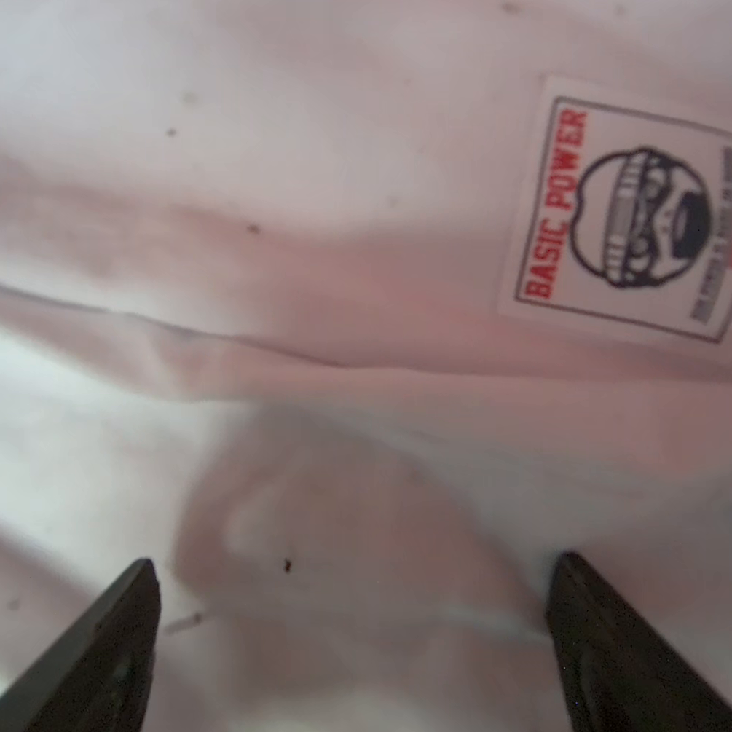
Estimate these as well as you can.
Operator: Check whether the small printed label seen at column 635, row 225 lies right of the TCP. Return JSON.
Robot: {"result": true}
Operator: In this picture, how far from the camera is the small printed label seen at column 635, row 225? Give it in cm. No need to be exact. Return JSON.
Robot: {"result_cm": 9}
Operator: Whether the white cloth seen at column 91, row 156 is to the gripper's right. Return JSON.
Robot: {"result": false}
